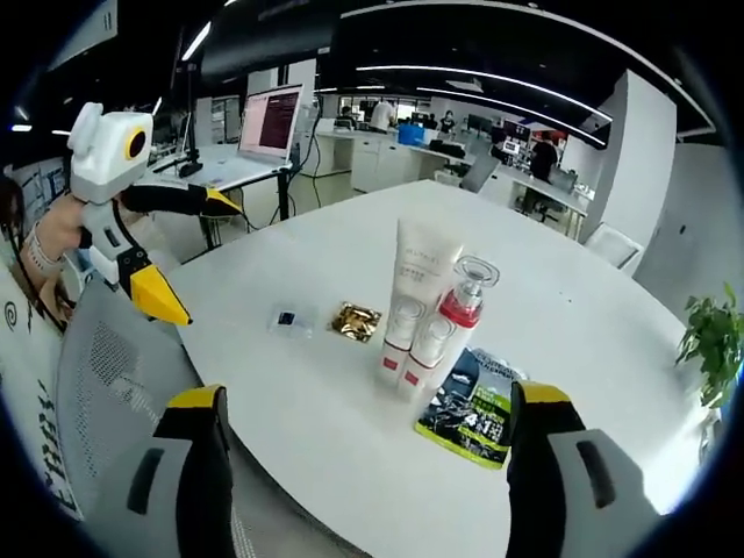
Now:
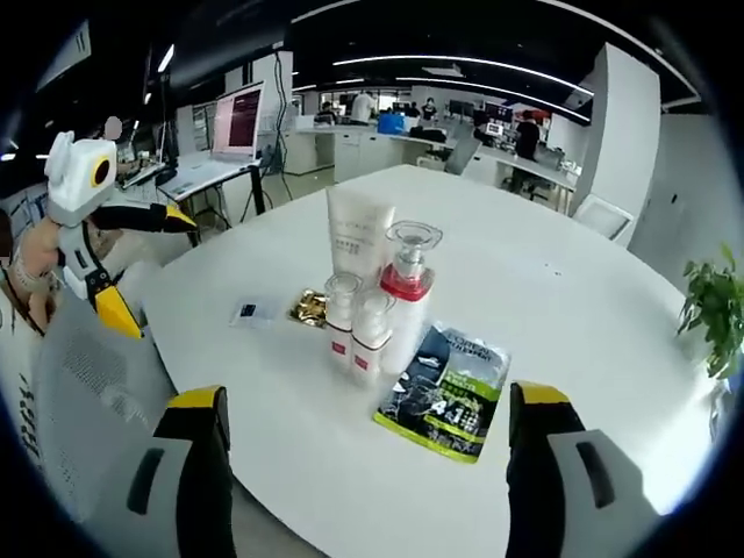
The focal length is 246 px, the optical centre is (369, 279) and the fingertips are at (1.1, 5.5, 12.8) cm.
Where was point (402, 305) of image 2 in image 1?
[460, 331]
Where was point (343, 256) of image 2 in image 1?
[407, 282]
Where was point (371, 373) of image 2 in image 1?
[418, 388]
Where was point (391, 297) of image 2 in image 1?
[451, 323]
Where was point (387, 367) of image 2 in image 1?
[431, 383]
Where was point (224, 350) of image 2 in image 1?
[263, 357]
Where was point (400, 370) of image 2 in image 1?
[438, 385]
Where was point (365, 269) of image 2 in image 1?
[427, 295]
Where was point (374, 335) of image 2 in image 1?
[433, 356]
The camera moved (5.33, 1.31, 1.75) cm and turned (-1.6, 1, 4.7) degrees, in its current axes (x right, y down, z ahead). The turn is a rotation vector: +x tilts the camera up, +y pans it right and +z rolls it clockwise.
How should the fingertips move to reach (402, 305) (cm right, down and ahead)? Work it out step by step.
In image 1: (460, 331)
Lens distortion: too large to triangulate
Depth ≈ 18.9 cm
Right of the camera = (x - centre x) * depth / focal length = (402 - 369) * 18.9 / 246 = 2.5 cm
Down from the camera = (y - centre y) * depth / focal length = (305 - 279) * 18.9 / 246 = 2.0 cm
Offset = (right, down, depth) - fingertips = (2.5, 2.0, 18.9) - (1.1, 5.5, 12.8) = (1.4, -3.5, 6.1) cm
Between the fingers? no
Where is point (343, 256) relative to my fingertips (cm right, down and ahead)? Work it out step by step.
In image 1: (407, 282)
Lens distortion: small
Corrected for the turn = (407, 282) rotated by (1.6, -1, -4.7) degrees = (402, 272)
Parallax in x = 402 - 343 = 59 px
Pixels from centre = 402 - 369 = 33 px
Depth = (focal length * move right - pixels from centre * move ahead) / parallax = (246 * 5.33 - 33 * 1.75) / 59 = (1311.18 - 57.75) / 59 = 1253.43 / 59 = 21.2 cm
Right of the camera = (x - centre x) * depth / focal length = (343 - 369) * 21.2 / 246 = -2.2 cm
Down from the camera = (y - centre y) * depth / focal length = (256 - 279) * 21.2 / 246 = -2.0 cm
Offset = (right, down, depth) - fingertips = (-2.2, -2.0, 21.2) - (1.1, 5.5, 12.8) = (-3.3, -7.5, 8.4) cm
Between the fingers? no
